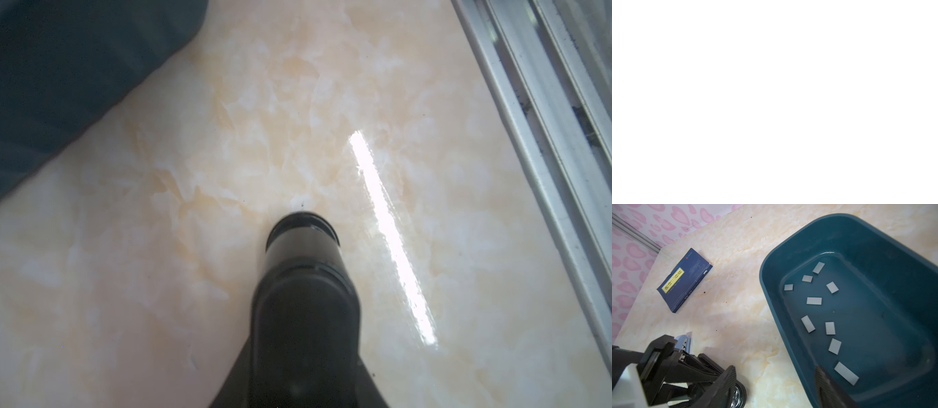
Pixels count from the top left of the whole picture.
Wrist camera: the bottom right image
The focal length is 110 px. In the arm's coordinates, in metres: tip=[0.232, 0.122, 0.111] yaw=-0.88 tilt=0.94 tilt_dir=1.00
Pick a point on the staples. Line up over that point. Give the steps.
Staples: at (814, 300)
Going straight down, the gripper lands at: (798, 365)
Gap right in the image ≈ 0.039 m
Gap up in the image ≈ 0.097 m
Image right, in the arm's axes = (cos(yaw), sin(yaw)) = (cos(-0.88), sin(-0.88)) = (0.637, -0.771)
Image up, in the arm's axes = (-sin(yaw), cos(yaw)) = (0.771, 0.637)
Move = gap right · image right + gap up · image up = 0.039 · (0.637, -0.771) + 0.097 · (0.771, 0.637) = (0.100, 0.032) m
Goal = tip + move = (0.232, 0.122) + (0.100, 0.032) = (0.332, 0.154) m
Length of the move = √(0.100² + 0.032²) = 0.105 m
Already lined up (within 0.02 m)? 0.105 ≥ 0.02, so no
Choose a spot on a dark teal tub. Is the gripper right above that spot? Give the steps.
Dark teal tub: at (867, 235)
Going straight down, the gripper lands at: (798, 365)
Gap right in the image ≈ 0.119 m
Gap up in the image ≈ 0.149 m
Image right, in the arm's axes = (cos(yaw), sin(yaw)) = (cos(-0.88), sin(-0.88)) = (0.637, -0.771)
Image up, in the arm's axes = (-sin(yaw), cos(yaw)) = (0.771, 0.637)
Move = gap right · image right + gap up · image up = 0.119 · (0.637, -0.771) + 0.149 · (0.771, 0.637) = (0.191, 0.003) m
Goal = tip + move = (0.232, 0.122) + (0.191, 0.003) = (0.423, 0.125) m
Length of the move = √(0.191² + 0.003²) = 0.191 m
Lined up (within 0.02 m)? 0.191 ≥ 0.02, so no
